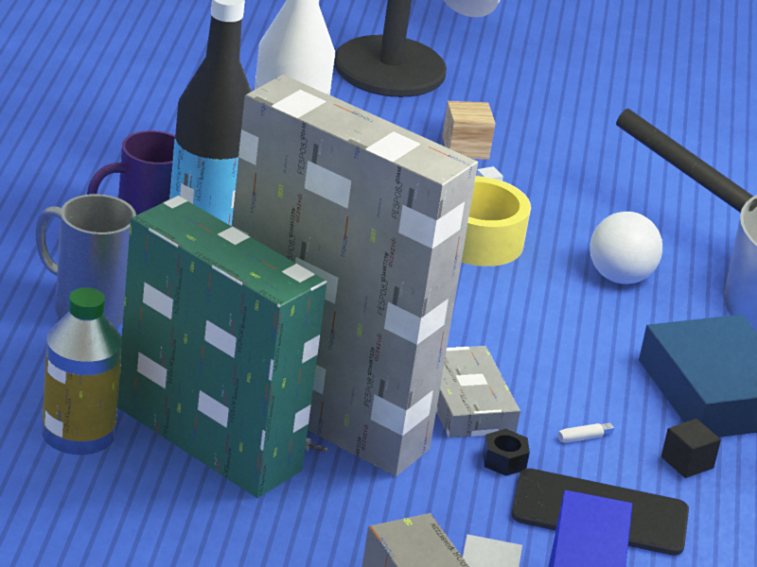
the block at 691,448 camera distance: 6.9 feet
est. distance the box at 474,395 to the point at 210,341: 0.9 feet
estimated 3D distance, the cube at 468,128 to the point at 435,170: 2.0 feet
